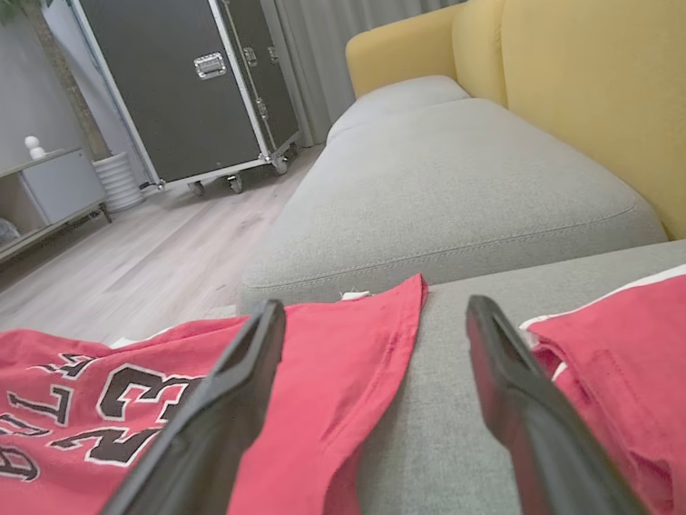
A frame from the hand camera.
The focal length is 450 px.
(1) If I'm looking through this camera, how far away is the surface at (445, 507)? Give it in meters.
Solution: approximately 0.19m
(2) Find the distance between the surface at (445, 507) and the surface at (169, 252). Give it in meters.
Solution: approximately 1.97m
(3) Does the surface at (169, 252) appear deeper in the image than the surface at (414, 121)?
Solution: yes
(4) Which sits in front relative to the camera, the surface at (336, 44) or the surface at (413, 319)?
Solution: the surface at (413, 319)
